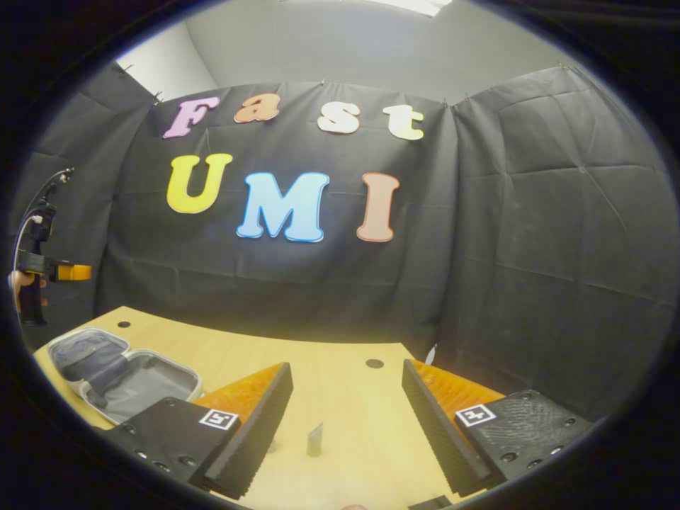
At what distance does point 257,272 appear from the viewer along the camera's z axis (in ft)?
2.65

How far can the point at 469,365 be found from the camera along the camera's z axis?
0.64m

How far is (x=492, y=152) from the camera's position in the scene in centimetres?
67.3

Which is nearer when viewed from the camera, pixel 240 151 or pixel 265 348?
pixel 265 348

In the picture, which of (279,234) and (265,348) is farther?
(279,234)

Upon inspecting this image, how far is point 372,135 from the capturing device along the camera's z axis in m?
0.84

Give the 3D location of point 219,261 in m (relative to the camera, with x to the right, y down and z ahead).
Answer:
(-0.465, 0.023, 0.795)

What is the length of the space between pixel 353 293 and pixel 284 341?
325 millimetres

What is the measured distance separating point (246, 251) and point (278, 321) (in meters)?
0.32

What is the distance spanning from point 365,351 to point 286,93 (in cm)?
127.7

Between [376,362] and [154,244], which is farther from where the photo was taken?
[154,244]

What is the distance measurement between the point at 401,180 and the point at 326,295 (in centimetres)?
59.6

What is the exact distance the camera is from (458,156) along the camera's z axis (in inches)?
33.70

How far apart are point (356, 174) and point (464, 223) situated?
1.589 feet

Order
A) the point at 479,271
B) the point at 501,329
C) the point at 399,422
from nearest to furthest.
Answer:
the point at 399,422 → the point at 501,329 → the point at 479,271

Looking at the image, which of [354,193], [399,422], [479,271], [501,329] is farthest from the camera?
[354,193]

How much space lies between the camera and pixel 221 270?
2.610 ft

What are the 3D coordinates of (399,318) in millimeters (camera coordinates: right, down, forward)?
(239, 287, 856)

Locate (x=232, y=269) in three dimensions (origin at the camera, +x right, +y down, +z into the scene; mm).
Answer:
(-410, 60, 800)

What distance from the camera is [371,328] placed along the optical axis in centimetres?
85.2

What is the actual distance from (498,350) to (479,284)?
284mm

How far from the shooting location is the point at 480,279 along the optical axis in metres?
0.70

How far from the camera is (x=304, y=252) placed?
82.4 cm
